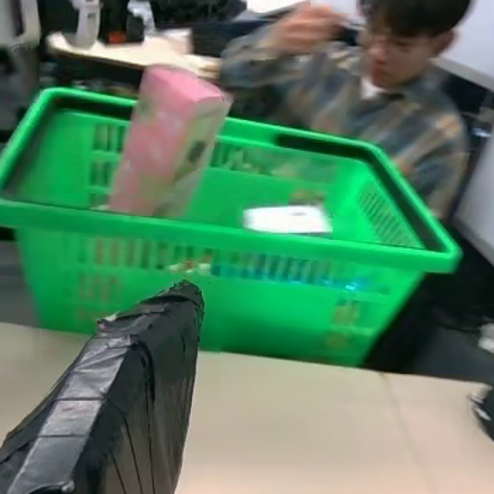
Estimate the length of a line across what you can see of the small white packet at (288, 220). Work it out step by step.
True size ≈ 10.8 cm
Endpoints: (243, 220), (329, 220)
Size in pixels = 329 - 243 = 86 px
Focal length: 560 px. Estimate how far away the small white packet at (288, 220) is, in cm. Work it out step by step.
Distance = focal length · true size / size in pixels = 560 · 10.8 / 86 = 70.3 cm
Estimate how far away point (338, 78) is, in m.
1.03
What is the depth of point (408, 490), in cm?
43.9
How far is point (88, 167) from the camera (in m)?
0.69
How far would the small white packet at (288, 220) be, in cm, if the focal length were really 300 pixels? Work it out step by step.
Distance = focal length · true size / size in pixels = 300 · 10.8 / 86 = 37.7 cm
